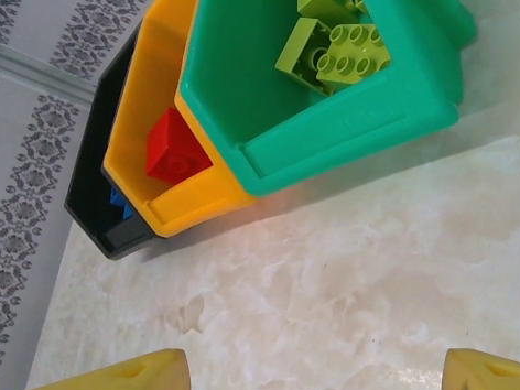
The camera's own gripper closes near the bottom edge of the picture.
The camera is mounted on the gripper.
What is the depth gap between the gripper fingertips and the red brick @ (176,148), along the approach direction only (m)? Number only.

0.201

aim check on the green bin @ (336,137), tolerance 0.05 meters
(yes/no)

yes

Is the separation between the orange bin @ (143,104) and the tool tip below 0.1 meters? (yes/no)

no

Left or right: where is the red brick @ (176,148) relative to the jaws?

left

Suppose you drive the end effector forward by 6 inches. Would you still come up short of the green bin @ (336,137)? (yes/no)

no

